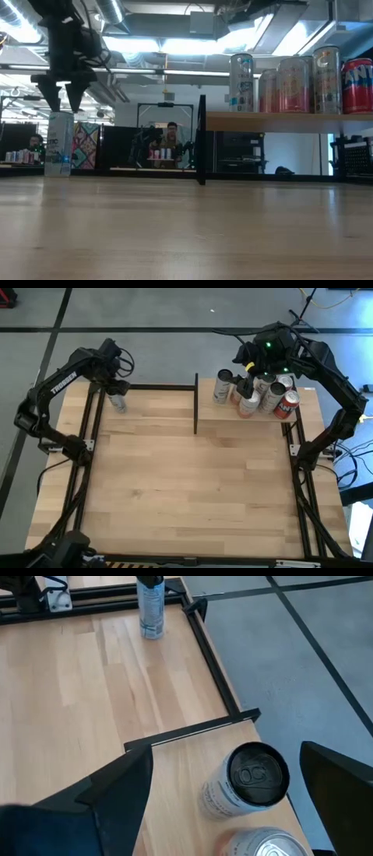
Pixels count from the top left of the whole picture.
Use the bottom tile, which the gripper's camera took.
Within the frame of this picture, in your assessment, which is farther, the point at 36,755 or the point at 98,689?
the point at 98,689

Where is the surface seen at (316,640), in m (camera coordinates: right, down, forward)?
(0.998, -0.581, 1.865)

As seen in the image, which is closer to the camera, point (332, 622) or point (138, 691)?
point (138, 691)

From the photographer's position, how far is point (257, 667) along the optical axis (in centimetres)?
168.3

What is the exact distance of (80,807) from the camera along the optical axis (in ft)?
0.196

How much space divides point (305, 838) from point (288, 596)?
7.230 feet

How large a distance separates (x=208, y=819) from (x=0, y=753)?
1.343 ft

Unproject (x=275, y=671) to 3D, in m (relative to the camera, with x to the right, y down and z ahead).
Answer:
(0.608, -0.305, 1.685)

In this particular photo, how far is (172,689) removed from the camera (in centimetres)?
58.1

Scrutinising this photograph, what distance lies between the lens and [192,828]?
0.325 m

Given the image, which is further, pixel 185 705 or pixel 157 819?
pixel 185 705

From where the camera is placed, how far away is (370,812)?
0.064 m

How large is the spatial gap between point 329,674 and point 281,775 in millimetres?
1821

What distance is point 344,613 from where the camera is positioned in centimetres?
204.3

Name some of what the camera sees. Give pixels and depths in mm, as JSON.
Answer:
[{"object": "silver can", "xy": [253, 780], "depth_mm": 203}]

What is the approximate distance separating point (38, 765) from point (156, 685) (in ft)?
0.915

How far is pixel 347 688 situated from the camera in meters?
1.687

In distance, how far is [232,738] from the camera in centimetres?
38.5
